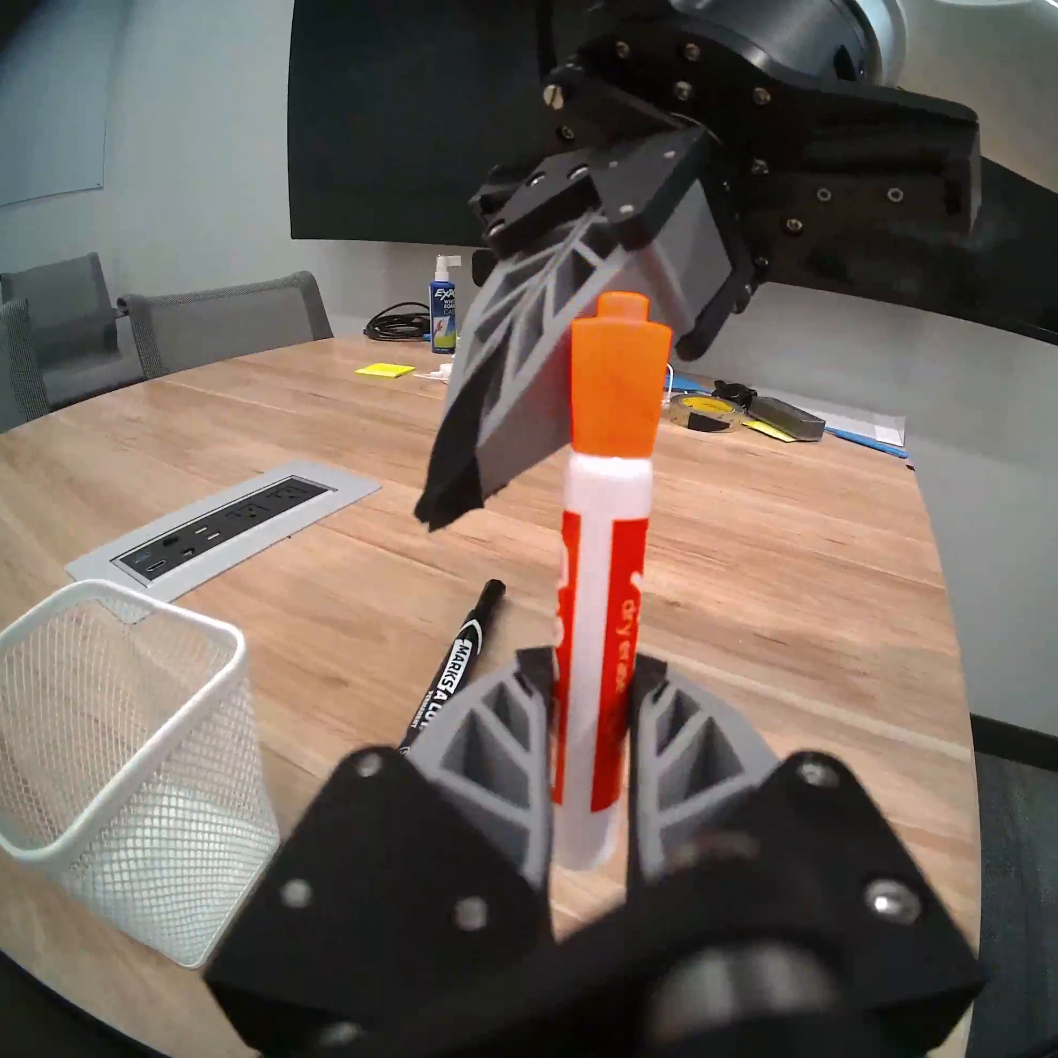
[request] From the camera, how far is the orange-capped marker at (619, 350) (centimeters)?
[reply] 8.9 cm or so.
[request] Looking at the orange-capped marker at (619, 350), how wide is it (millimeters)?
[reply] Best guess: 16 mm.
